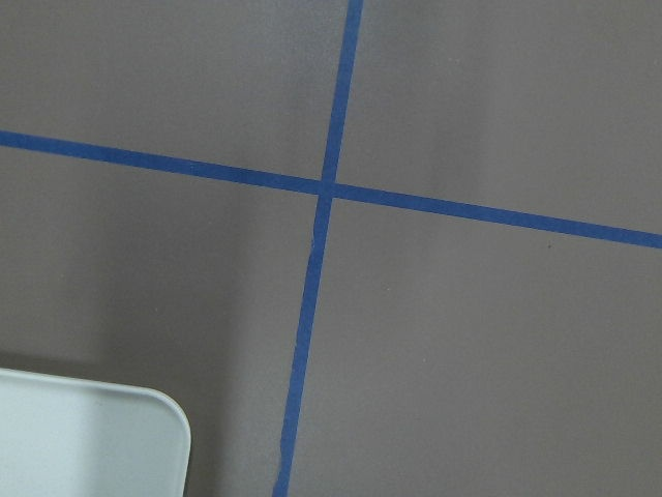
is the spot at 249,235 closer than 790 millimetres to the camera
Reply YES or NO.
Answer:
YES
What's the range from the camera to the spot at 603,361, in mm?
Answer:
around 345 millimetres
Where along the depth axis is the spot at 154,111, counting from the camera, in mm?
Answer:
around 325 millimetres
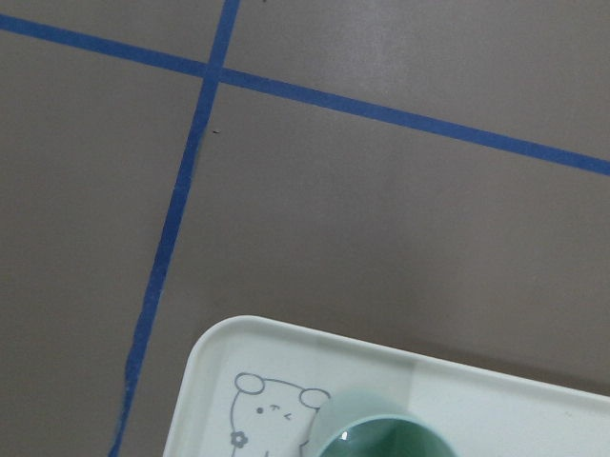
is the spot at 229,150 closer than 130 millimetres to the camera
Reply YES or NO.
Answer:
NO
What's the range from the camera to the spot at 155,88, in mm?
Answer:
around 287 millimetres
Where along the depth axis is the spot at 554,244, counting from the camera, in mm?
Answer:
around 295 millimetres
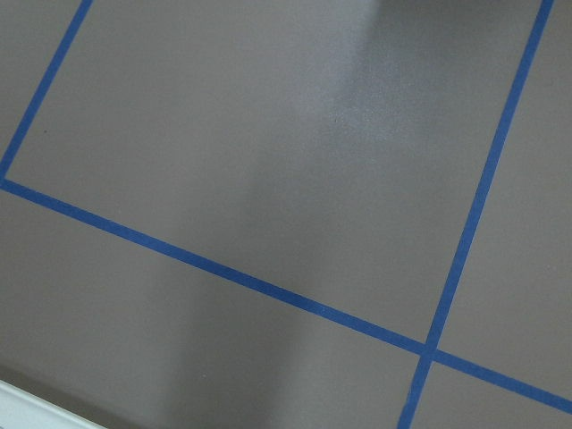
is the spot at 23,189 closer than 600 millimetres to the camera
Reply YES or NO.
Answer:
YES
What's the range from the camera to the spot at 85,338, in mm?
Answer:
around 347 millimetres
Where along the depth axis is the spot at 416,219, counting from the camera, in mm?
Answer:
around 358 millimetres
